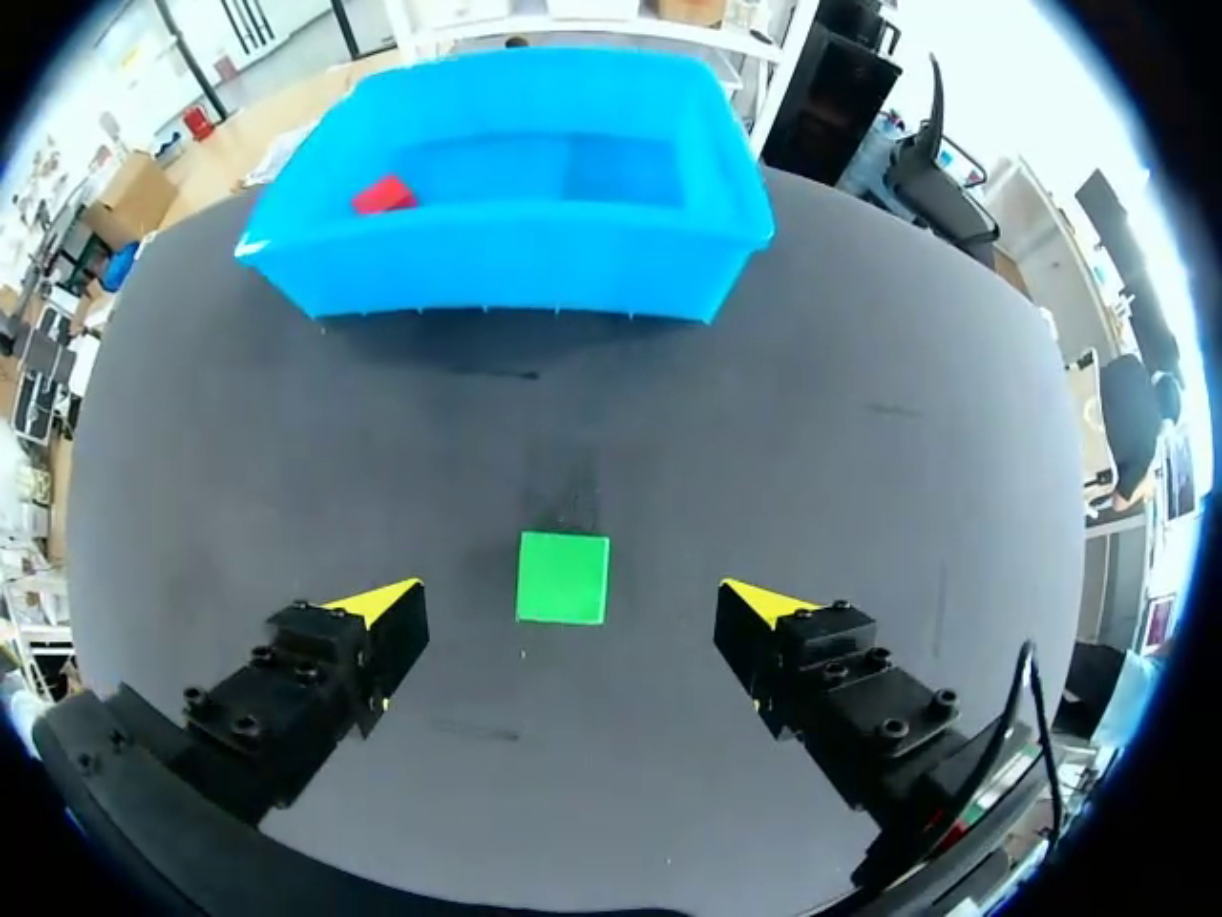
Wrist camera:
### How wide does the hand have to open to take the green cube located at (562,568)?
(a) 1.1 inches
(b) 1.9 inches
(a)

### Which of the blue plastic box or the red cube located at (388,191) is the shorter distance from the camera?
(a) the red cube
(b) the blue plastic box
(a)

